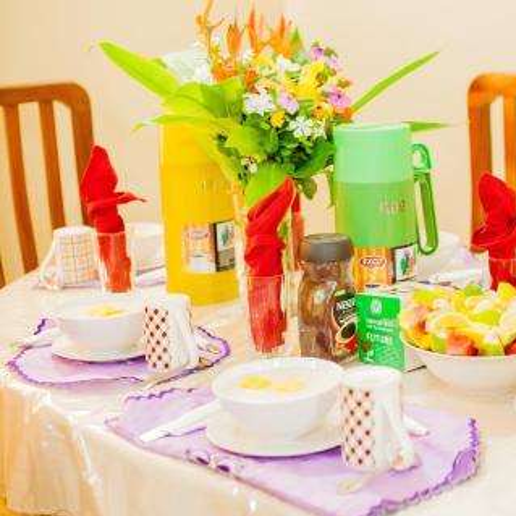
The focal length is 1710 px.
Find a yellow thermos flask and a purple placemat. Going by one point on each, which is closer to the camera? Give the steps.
Yellow thermos flask: pixel (196, 220), depth ~ 284.8 cm
Purple placemat: pixel (314, 469), depth ~ 208.8 cm
Depths: 208.8 < 284.8
Closer to the camera: purple placemat
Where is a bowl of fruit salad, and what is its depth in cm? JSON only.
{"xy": [482, 335], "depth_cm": 228.6}
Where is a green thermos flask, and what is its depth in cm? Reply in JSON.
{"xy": [384, 199], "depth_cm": 263.4}
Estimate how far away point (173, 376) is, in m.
2.47
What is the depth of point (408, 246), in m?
2.67
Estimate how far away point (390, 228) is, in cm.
264.8
